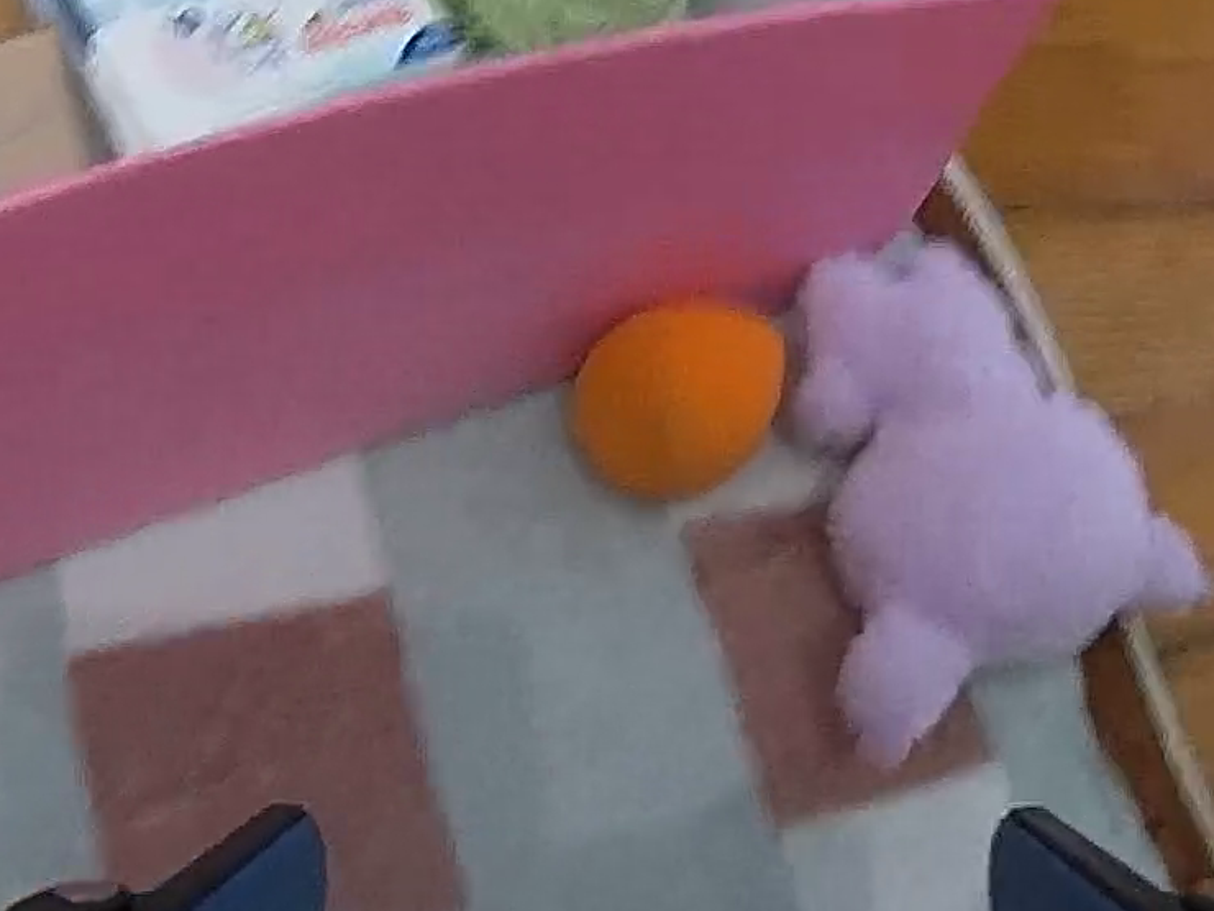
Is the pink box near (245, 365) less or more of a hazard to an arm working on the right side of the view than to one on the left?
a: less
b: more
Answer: a
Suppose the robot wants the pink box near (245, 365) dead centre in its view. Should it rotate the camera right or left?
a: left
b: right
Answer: a
